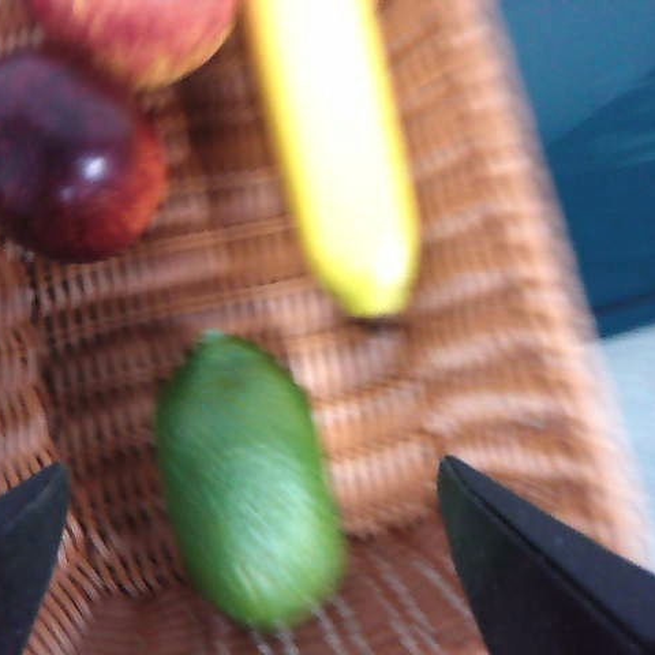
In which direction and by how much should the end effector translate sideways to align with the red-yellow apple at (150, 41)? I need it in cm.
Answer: 3.2 to the left
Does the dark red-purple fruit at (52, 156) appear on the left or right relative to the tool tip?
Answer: left
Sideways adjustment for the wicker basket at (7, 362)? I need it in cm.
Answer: 8.3 to the left
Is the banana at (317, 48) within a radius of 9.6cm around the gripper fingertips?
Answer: Nope.
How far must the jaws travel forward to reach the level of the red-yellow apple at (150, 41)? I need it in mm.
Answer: 96
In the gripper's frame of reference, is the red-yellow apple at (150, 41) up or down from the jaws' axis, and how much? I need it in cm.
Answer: 8.6 up
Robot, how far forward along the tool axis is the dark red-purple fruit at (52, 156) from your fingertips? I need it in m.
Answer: 0.076
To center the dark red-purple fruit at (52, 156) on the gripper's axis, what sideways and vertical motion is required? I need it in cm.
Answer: 5.8 to the left, then 5.5 up
